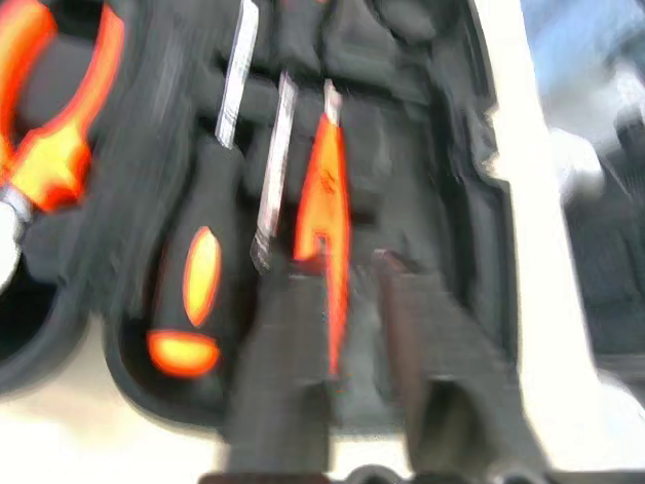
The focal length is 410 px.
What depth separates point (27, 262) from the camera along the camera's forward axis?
0.411 feet

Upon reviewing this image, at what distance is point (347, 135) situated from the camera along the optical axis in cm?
17.2

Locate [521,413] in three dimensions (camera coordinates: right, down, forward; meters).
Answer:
(0.028, 0.025, 0.057)

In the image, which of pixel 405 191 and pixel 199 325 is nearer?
pixel 199 325

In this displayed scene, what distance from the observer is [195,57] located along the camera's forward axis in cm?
16.8

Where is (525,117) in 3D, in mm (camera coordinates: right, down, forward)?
(117, -72, 234)

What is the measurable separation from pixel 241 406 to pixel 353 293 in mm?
92

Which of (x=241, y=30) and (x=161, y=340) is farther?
(x=241, y=30)

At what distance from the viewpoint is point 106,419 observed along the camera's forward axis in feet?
0.428

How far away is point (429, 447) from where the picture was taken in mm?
68

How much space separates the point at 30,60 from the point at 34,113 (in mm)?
24

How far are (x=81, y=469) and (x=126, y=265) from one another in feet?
0.213

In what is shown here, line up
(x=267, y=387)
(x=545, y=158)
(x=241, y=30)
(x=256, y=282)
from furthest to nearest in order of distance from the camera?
(x=545, y=158) → (x=241, y=30) → (x=256, y=282) → (x=267, y=387)

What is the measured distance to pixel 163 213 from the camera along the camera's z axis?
14.1cm

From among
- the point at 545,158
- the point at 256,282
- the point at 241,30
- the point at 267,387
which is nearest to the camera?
the point at 267,387

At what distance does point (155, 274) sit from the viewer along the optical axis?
0.135 meters

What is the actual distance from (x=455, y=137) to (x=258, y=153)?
3.55 inches

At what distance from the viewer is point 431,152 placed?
0.653ft

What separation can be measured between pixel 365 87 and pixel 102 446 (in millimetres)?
184

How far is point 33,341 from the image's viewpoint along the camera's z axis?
0.384 feet

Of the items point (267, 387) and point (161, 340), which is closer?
point (267, 387)

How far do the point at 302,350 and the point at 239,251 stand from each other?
86 millimetres

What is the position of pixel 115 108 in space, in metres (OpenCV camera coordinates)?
(-0.075, -0.049, 0.147)
